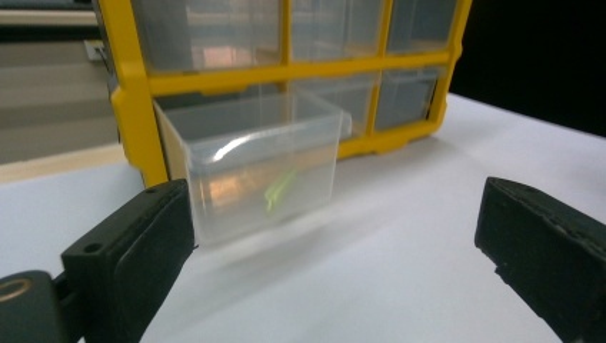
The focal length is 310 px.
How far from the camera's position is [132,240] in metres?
0.065

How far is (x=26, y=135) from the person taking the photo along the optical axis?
3.651ft

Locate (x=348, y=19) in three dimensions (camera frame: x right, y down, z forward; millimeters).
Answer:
(44, -148, 300)

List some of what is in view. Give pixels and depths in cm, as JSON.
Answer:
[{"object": "drawer", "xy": [260, 167], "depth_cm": 21.0}]

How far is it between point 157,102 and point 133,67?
31 mm

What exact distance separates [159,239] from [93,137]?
1.415 metres

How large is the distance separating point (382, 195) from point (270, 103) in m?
0.149

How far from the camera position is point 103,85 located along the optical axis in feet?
3.843

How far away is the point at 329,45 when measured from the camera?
0.302 m

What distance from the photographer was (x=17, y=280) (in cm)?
5.7

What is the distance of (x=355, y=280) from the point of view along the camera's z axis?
0.227m

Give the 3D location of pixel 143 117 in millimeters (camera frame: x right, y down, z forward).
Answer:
(-117, -39, 226)

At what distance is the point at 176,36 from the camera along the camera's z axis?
8.91 inches

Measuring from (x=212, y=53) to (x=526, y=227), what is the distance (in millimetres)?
238

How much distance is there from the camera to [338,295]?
216mm

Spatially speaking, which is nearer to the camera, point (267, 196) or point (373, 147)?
point (267, 196)

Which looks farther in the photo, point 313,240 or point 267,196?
point 313,240

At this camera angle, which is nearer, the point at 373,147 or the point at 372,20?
the point at 372,20
